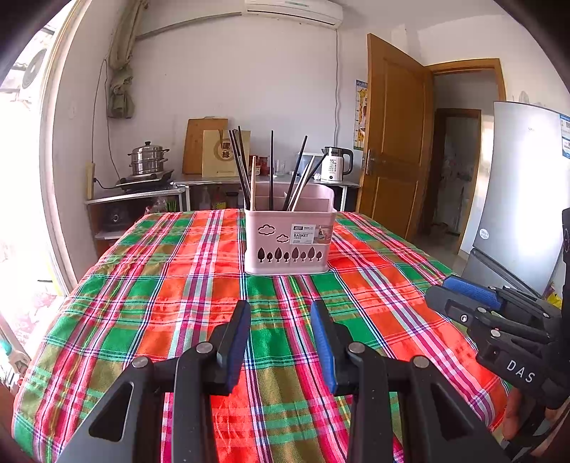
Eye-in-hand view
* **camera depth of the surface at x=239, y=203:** 159 cm.
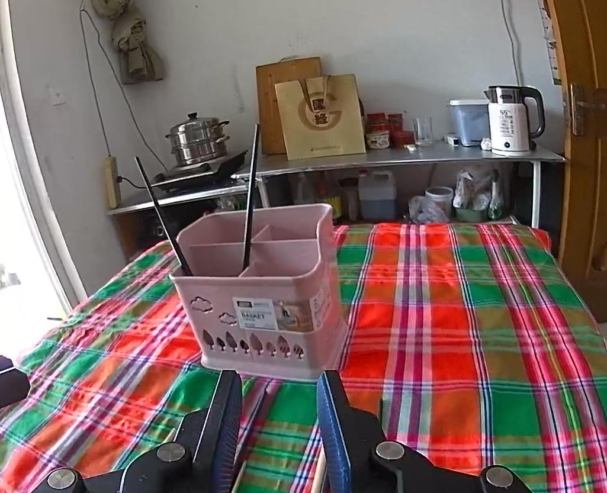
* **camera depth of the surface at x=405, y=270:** 49 cm.
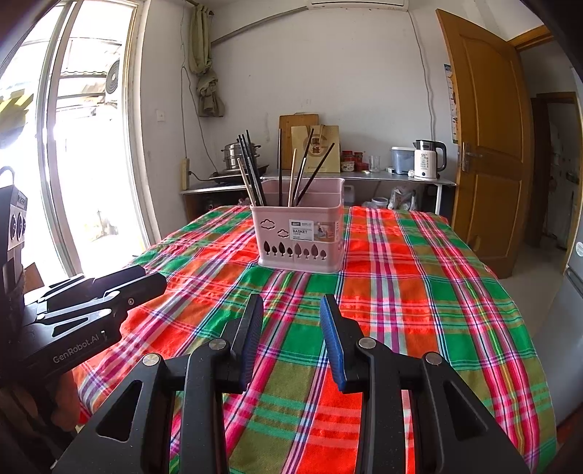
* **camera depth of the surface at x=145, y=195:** 125 cm.
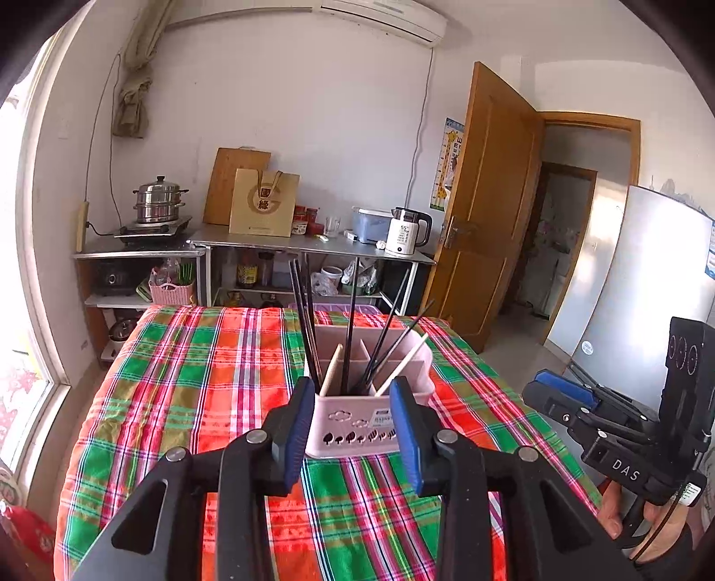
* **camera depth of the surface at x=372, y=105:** 131 cm.
